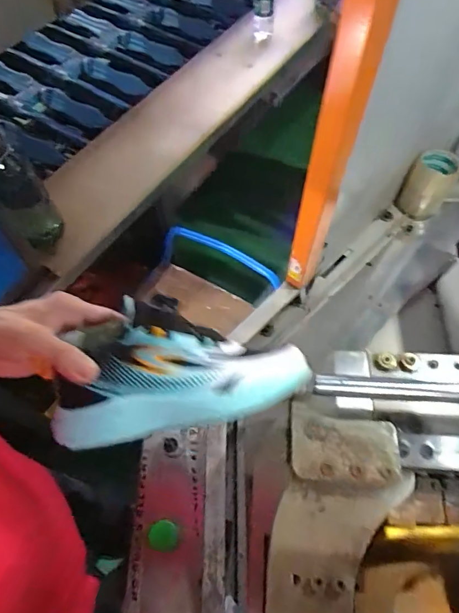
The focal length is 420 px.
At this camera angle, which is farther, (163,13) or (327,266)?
(163,13)

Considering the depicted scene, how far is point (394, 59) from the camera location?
90.3cm

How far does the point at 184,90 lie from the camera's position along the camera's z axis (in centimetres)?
127.7

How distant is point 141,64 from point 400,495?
161.9cm

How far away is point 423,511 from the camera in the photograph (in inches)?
17.95

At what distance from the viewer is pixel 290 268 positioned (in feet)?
2.460

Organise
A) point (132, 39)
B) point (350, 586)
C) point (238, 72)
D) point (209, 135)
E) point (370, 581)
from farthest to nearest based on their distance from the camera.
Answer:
point (132, 39)
point (238, 72)
point (209, 135)
point (370, 581)
point (350, 586)

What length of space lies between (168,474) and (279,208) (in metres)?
1.574

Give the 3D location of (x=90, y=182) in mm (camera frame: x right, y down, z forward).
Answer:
(-372, -331, 1115)

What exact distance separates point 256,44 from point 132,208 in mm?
760

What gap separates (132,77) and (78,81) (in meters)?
0.199

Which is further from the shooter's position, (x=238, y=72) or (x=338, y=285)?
(x=238, y=72)

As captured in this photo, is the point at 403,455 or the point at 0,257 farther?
the point at 0,257

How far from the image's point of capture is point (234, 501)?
67.4 cm

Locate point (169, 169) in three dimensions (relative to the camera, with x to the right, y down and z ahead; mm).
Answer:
(-164, -373, 1142)

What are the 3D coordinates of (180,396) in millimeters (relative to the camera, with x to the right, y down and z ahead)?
(-40, 73, 341)

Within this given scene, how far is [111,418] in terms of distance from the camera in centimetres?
34.4

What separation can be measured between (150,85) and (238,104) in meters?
0.402

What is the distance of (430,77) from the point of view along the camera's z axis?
2.948ft

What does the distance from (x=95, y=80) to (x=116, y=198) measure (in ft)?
2.182

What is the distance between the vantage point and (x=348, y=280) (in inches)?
34.81

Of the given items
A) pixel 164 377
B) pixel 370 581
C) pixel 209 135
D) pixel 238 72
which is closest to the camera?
pixel 164 377

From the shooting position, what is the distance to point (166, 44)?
154.3 centimetres
